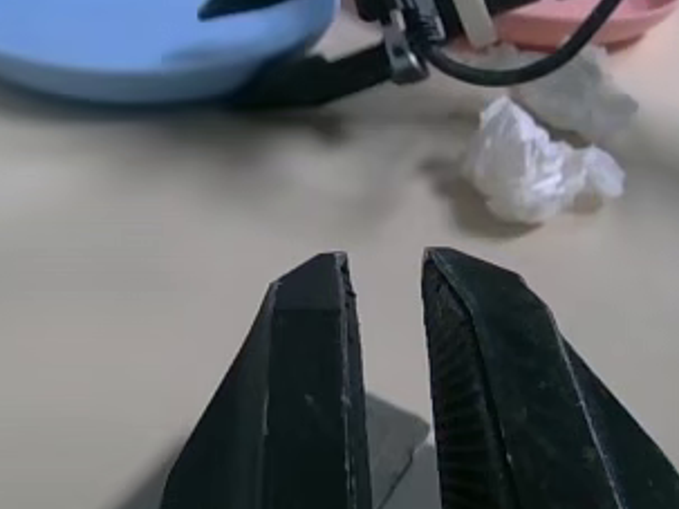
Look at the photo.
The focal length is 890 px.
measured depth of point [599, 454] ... 0.067 m.
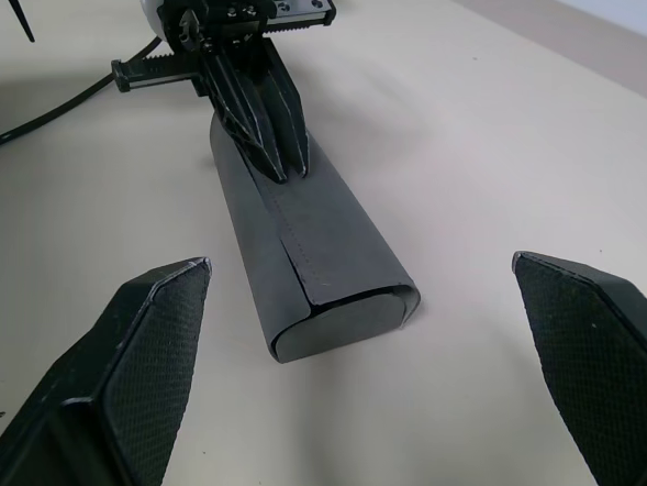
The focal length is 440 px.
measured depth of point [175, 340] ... 0.079 m.
